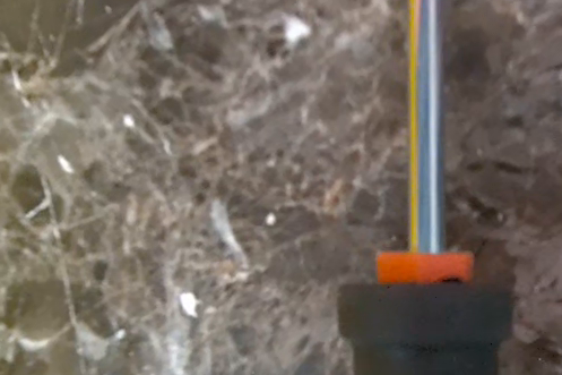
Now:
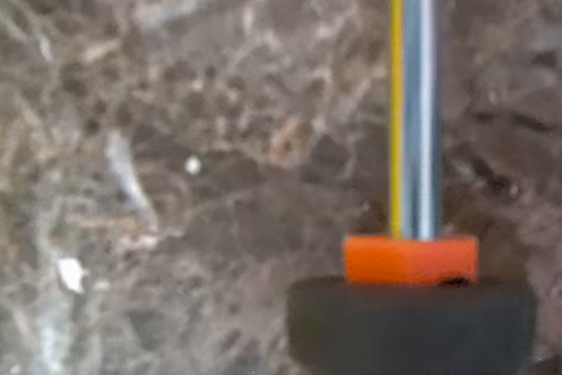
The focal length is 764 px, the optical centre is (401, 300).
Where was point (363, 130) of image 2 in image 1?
[389, 184]
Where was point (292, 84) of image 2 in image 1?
[337, 156]
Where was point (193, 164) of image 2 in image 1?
[271, 218]
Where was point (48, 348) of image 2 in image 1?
[173, 359]
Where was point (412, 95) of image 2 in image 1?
[419, 156]
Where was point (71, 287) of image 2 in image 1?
[189, 313]
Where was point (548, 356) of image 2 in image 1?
[536, 338]
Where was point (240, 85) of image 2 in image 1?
[301, 160]
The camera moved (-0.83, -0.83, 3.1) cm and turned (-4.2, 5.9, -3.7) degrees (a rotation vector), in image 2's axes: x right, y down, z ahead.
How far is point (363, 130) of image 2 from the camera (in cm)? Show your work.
Match in image 1: (389, 184)
Lens distortion: small, but non-square pixels can throw off triangulation
Estimated depth ≈ 8.5 cm
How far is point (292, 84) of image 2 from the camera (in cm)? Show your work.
Match in image 1: (337, 156)
Lens distortion: small, but non-square pixels can throw off triangulation
Estimated depth ≈ 8.5 cm
